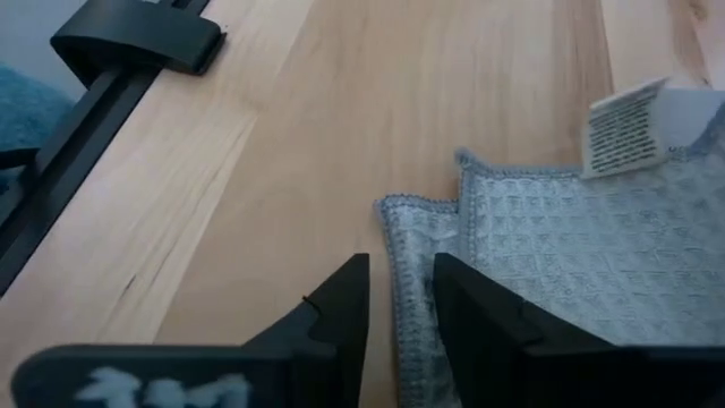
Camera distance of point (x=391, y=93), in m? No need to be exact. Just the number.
0.14

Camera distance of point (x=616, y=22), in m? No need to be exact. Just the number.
0.17

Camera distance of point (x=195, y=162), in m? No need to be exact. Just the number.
0.12

